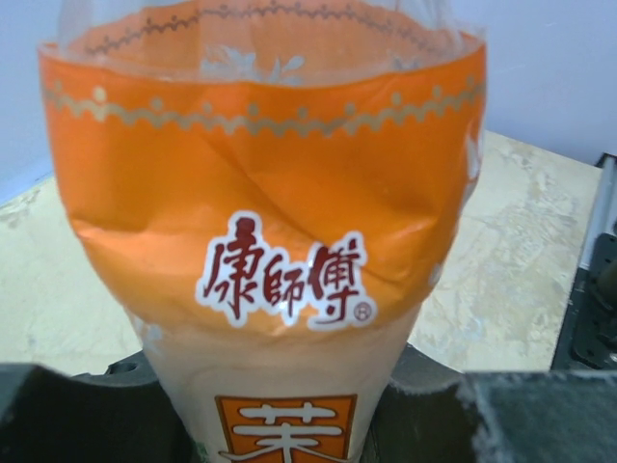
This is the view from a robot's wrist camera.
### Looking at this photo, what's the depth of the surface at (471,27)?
59cm

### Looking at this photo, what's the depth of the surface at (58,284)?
44cm

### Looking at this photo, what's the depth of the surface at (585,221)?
51cm

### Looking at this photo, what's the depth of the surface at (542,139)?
64cm

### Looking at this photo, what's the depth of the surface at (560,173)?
58cm

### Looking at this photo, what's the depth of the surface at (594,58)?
53cm

